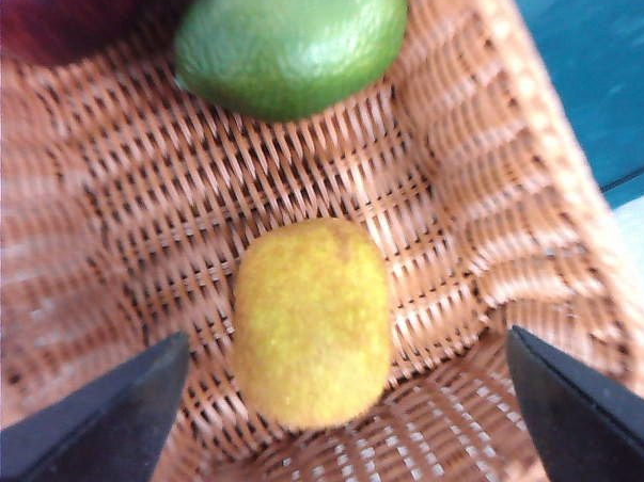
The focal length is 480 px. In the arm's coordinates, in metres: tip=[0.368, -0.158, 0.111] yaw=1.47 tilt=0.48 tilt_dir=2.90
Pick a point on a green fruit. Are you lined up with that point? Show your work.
Green fruit: at (291, 39)
Where the gripper would land: (346, 332)
Gap right in the image ≈ -0.017 m
Gap up in the image ≈ 0.091 m
Image right, in the arm's axes = (cos(yaw), sin(yaw)) = (cos(1.47), sin(1.47)) = (0.101, 0.995)
Image up, in the arm's axes = (-sin(yaw), cos(yaw)) = (-0.995, 0.101)
Move = gap right × image right + gap up × image up = -0.017 × (0.101, 0.995) + 0.091 × (-0.995, 0.101) = (-0.092, -0.008) m
New position = tip + move = (0.368, -0.158) + (-0.092, -0.008) = (0.276, -0.166) m
Length of the move = √((-0.092)² + (-0.008)²) = 0.092 m
Lined up (within 0.02 m)? 0.092 ≥ 0.02, so no
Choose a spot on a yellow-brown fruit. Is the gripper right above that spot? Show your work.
Yellow-brown fruit: at (312, 320)
Where the gripper would land: (346, 332)
Gap right in the image ≈ -0.010 m
Gap up in the image ≈ 0.003 m
Image right, in the arm's axes = (cos(yaw), sin(yaw)) = (cos(1.47), sin(1.47)) = (0.101, 0.995)
Image up, in the arm's axes = (-sin(yaw), cos(yaw)) = (-0.995, 0.101)
Move = gap right × image right + gap up × image up = -0.010 × (0.101, 0.995) + 0.003 × (-0.995, 0.101) = (-0.004, -0.010) m
New position = tip + move = (0.368, -0.158) + (-0.004, -0.010) = (0.364, -0.168) m
Length of the move = √((-0.004)² + (-0.010)²) = 0.011 m
Lined up (within 0.02 m)? 0.011 < 0.02, so yes
